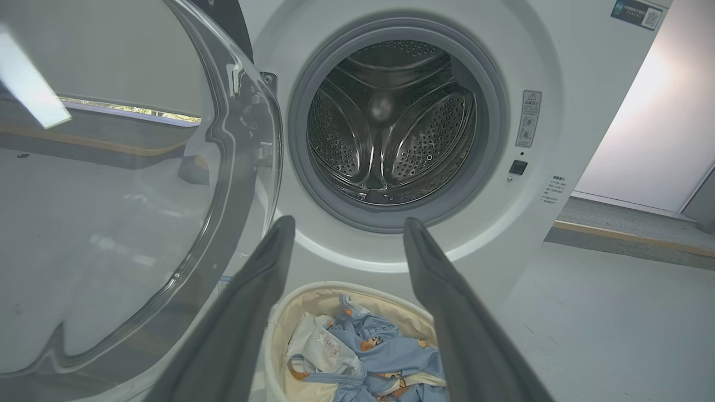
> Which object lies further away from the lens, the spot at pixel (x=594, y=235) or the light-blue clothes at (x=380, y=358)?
the spot at pixel (x=594, y=235)
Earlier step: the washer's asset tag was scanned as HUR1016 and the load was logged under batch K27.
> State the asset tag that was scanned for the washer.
The washer's asset tag was scanned as HUR1016.
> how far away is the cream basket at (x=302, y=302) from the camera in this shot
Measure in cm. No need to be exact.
50 centimetres
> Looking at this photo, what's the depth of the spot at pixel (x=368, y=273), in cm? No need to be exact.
53 centimetres
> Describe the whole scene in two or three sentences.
A white front-loading machine stands on a pale floor, with its round door swung to the left and an empty metal drum in view. Below the drum is a cream basket holding light-blue and white fabric with orange-brown patterns. Two dark gripper fingers reach in from the bottom of the picture.
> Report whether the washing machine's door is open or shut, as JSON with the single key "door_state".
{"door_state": "open"}
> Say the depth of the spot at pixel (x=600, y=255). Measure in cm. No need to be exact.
121 centimetres
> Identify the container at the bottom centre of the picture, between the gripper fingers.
It is a cream-coloured laundry basket.
